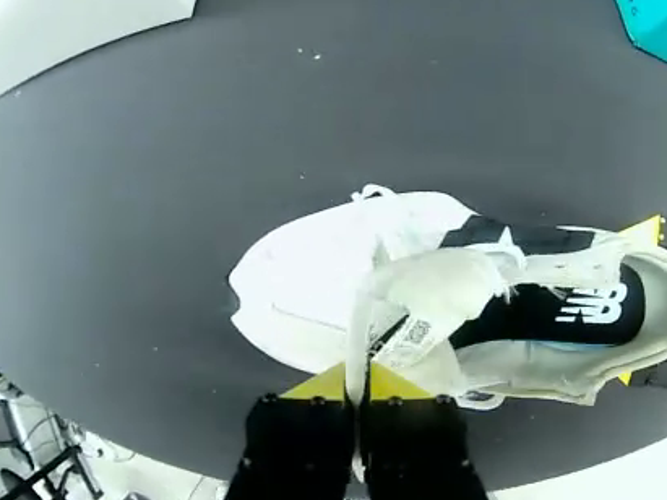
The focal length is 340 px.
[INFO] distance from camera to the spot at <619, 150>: 0.19 metres
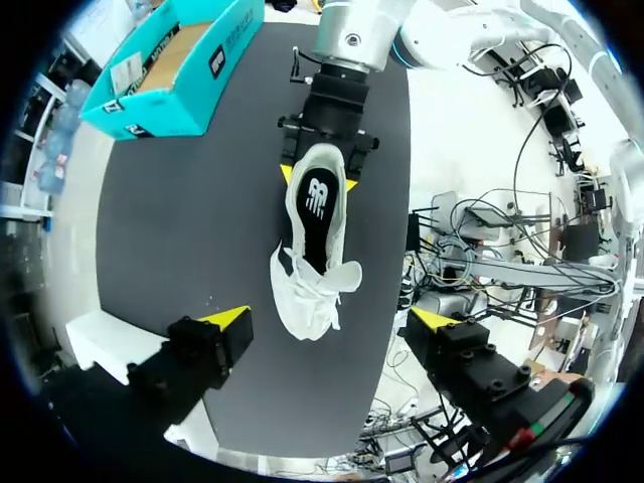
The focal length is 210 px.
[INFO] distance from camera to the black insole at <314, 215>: 0.32 metres
